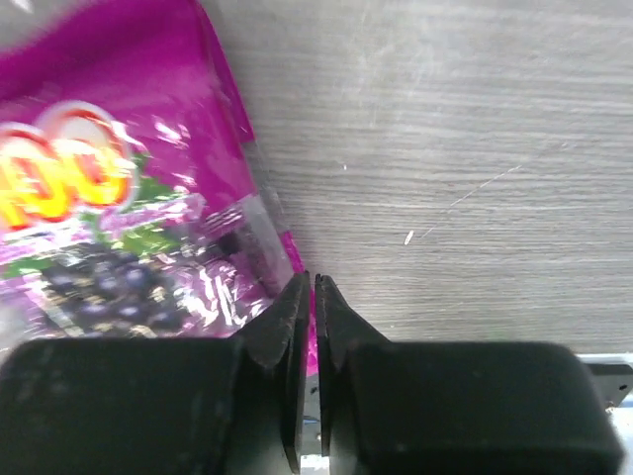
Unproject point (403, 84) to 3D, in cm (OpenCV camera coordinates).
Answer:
(3.6, -6.4, 16.2)

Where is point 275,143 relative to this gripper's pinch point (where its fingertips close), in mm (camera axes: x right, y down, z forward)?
(-16, -59, 22)

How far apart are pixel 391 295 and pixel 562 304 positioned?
0.116 m

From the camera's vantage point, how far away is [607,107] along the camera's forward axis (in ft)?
0.580

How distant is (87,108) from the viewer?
103mm

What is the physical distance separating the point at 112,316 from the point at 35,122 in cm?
7.2

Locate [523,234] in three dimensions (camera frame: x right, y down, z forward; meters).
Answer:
(0.114, -0.002, 0.212)

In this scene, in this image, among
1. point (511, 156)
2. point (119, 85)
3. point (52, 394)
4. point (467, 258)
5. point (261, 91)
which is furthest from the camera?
point (467, 258)

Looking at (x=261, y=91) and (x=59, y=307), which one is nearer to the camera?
(x=59, y=307)

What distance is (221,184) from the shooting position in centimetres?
11.9

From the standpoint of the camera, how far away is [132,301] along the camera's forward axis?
0.140 meters

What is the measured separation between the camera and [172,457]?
0.032m

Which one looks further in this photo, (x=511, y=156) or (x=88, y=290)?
(x=511, y=156)

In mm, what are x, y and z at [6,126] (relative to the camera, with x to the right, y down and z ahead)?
(-83, -30, 103)

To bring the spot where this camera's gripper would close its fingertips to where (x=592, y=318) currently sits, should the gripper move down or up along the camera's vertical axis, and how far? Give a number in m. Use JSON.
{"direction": "down", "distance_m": 0.036}

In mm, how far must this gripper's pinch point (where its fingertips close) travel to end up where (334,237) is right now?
56

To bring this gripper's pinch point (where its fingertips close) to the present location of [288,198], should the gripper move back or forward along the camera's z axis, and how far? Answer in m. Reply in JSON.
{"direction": "forward", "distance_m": 0.037}

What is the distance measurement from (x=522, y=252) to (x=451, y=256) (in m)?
0.042

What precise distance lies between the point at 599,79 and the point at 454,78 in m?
0.067

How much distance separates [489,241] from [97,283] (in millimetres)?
189

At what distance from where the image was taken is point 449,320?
0.801 feet

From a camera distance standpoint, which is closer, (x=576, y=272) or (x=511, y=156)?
(x=511, y=156)

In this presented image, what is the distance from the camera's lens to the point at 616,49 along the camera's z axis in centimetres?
16.3

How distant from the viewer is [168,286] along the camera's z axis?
0.138 meters

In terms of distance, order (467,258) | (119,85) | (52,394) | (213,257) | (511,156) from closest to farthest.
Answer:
(52,394) → (119,85) → (213,257) → (511,156) → (467,258)

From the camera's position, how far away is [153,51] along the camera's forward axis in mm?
103

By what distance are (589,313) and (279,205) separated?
0.220 meters
